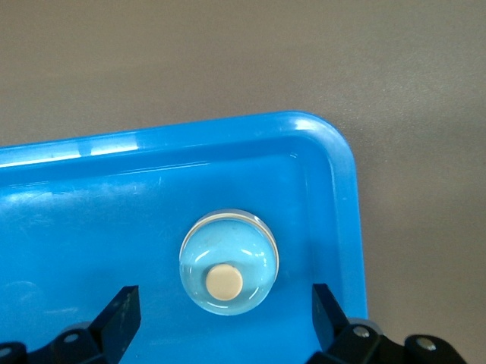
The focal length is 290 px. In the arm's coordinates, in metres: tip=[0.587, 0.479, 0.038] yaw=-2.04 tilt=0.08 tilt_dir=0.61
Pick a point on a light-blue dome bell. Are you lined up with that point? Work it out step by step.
Light-blue dome bell: pixel (227, 258)
Spot straight below the gripper: (225, 289)
Gap right in the image ~ 0.002 m
Gap up in the image ~ 0.019 m
Image right, in the arm's axes = (cos(yaw), sin(yaw)) = (cos(-2.04), sin(-2.04)) = (-0.452, -0.892)
Image up, in the arm's axes = (-sin(yaw), cos(yaw)) = (0.892, -0.452)
Move = gap right * image right + gap up * image up = 0.002 * (-0.452, -0.892) + 0.019 * (0.892, -0.452) = (0.016, -0.010) m
Goal = tip + move = (0.587, 0.479) + (0.016, -0.010) = (0.603, 0.469) m
Distance to move = sqrt(0.016**2 + (-0.010)**2) = 0.019 m
Lined up (within 0.02 m)? 0.019 < 0.02, so yes
